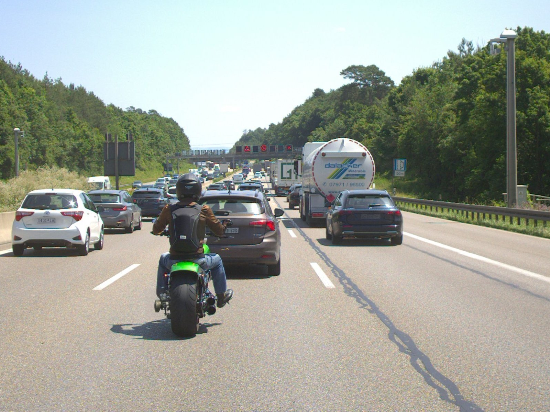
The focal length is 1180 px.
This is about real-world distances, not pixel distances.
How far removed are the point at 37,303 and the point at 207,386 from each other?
6.94 meters

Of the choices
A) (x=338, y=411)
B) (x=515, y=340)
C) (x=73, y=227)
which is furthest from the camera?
(x=73, y=227)

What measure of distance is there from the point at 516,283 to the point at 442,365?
8.98m

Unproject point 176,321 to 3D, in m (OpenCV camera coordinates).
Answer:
(-0.96, 1.12, 11.47)

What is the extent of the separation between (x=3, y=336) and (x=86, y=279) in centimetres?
736

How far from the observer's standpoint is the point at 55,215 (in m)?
25.6

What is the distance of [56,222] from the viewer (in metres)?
25.6

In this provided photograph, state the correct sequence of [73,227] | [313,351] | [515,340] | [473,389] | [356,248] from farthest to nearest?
[356,248] → [73,227] → [515,340] → [313,351] → [473,389]

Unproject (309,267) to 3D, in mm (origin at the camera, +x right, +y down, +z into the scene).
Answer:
(666, 1165, 22519)

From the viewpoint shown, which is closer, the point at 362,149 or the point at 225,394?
the point at 225,394

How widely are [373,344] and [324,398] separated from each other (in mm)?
3036

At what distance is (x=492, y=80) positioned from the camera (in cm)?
7964

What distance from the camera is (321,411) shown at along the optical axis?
26.6 feet

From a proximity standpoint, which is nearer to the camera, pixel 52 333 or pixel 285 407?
pixel 285 407

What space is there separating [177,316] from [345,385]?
270 centimetres

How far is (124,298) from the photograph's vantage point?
16.2 metres

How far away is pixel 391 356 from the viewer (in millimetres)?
10739

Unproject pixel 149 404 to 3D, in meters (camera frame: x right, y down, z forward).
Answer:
(-0.89, 1.39, 8.33)

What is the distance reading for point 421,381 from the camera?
929cm

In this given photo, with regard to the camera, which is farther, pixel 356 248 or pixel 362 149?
pixel 362 149

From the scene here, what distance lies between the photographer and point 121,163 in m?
68.8

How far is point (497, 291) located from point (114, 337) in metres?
7.21

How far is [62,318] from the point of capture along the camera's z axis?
13.7 m
